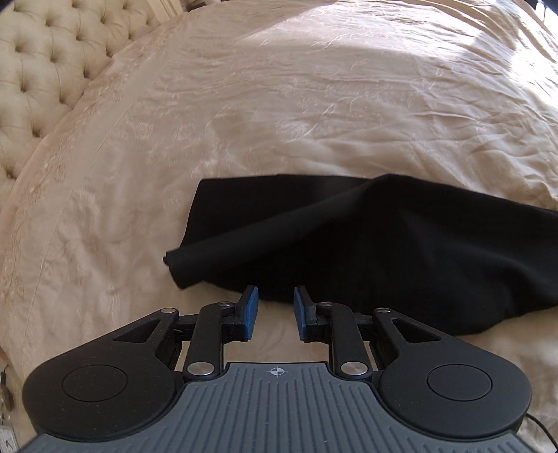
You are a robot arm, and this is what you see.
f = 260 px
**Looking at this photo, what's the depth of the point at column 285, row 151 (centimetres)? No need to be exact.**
The camera is 35 centimetres from the point at column 285, row 151.

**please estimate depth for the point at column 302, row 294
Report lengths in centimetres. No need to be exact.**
Looks like 13 centimetres.

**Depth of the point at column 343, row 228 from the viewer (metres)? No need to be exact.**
It's 0.27 metres away.

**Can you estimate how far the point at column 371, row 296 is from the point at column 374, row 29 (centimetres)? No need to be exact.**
Roughly 70 centimetres in a straight line.

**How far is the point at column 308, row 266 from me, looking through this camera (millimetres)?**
About 263 millimetres.

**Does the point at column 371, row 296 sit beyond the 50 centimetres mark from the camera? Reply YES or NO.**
NO

